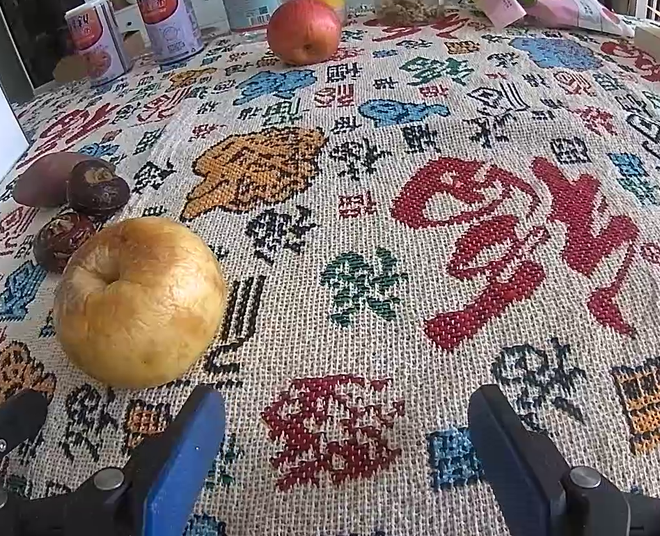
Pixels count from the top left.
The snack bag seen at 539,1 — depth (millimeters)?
About 356mm.
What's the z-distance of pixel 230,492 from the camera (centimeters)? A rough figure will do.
About 12cm.
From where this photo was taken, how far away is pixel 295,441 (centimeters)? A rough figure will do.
About 13cm.
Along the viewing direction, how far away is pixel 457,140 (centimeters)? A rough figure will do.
About 23cm.
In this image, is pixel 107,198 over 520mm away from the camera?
No.
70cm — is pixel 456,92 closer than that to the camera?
Yes.
